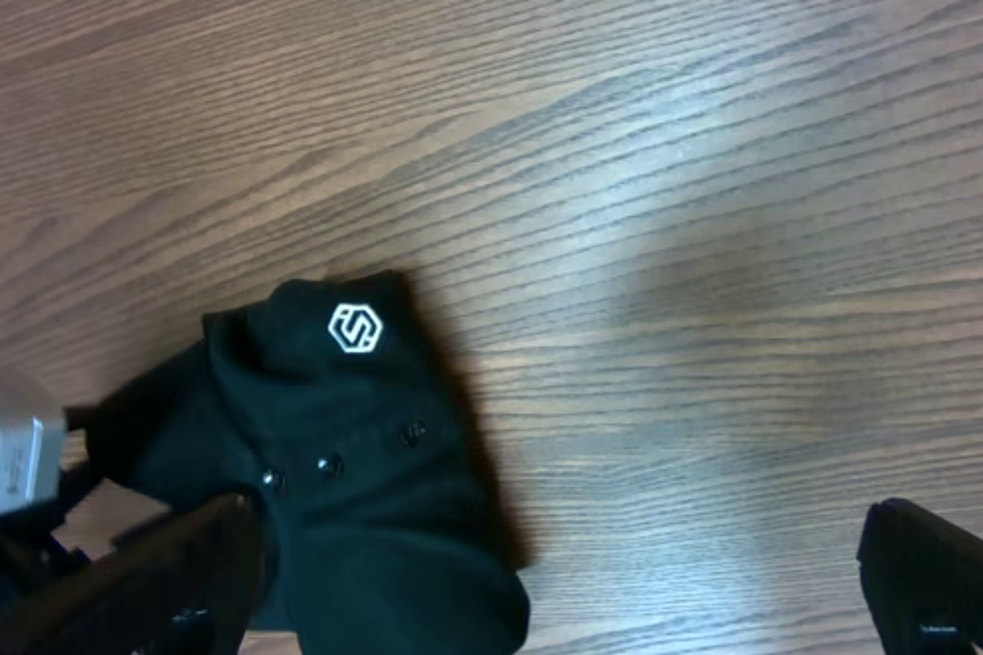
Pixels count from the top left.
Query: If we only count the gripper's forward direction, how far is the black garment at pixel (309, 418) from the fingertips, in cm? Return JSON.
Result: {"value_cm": 18.6}
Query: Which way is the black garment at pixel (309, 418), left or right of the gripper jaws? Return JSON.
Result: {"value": "left"}
